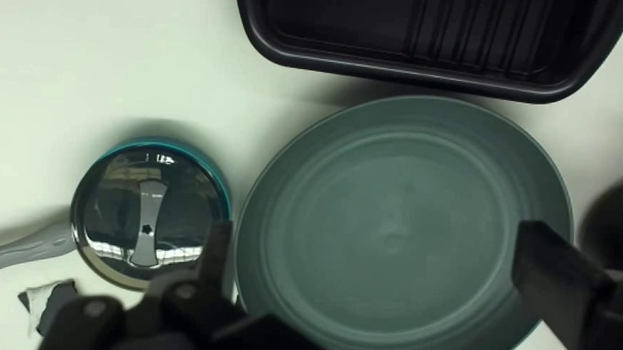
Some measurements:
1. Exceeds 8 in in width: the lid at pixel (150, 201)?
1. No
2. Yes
1
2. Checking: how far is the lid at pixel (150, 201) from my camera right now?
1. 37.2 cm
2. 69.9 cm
1
